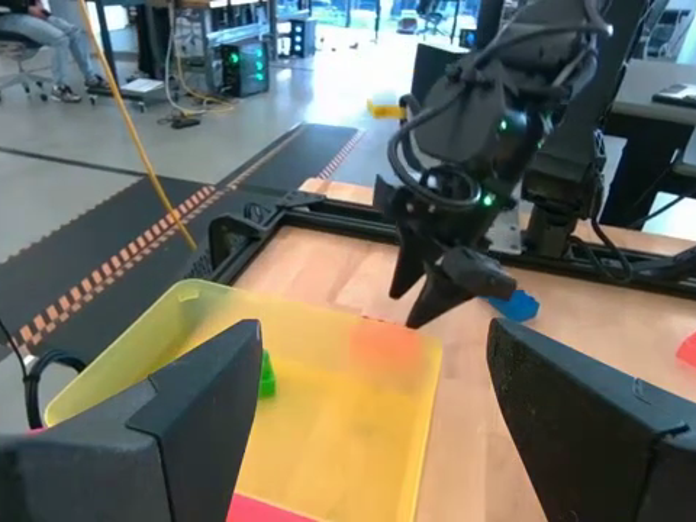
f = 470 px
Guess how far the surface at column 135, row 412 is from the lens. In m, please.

roughly 0.06 metres

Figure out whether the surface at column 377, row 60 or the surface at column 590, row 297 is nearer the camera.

the surface at column 590, row 297

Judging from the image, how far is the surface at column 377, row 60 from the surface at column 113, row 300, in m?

roughly 4.80 metres

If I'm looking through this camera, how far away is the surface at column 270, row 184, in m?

roughly 2.87 metres

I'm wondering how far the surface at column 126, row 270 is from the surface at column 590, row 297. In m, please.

roughly 1.91 metres

